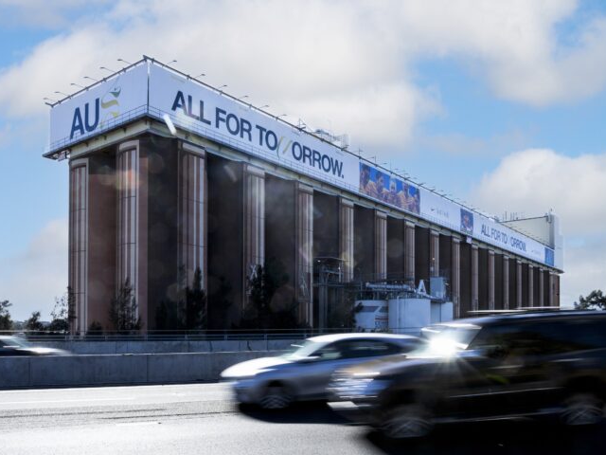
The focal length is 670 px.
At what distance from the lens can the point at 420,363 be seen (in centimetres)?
905

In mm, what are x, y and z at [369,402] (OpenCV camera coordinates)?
(894, 2341, 9031)

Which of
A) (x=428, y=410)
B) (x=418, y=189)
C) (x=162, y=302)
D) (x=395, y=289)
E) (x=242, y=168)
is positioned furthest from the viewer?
(x=418, y=189)

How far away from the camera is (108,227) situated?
1982 inches

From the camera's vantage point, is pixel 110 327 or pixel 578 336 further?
pixel 110 327

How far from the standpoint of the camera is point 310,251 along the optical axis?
193 ft

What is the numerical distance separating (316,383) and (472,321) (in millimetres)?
3629

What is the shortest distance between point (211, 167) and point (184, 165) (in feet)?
16.9

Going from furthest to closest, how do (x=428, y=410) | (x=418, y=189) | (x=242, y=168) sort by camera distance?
(x=418, y=189) > (x=242, y=168) > (x=428, y=410)

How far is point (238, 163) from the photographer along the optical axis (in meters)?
52.5

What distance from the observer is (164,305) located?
44.0 metres

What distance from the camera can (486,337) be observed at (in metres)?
9.38

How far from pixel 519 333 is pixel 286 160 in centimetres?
4840

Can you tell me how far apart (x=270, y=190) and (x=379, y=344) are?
4510cm

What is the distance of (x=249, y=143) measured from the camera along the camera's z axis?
53303 millimetres

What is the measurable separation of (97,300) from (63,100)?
16.1 metres

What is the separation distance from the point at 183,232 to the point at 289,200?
558 inches

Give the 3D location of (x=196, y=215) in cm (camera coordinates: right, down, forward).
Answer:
(-754, -84, 4736)

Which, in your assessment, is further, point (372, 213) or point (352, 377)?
point (372, 213)

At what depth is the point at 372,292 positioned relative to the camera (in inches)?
2468

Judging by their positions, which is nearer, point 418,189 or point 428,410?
point 428,410

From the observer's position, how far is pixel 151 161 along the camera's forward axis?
151 ft

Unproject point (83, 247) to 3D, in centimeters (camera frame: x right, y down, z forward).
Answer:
(-1637, 152, 4969)
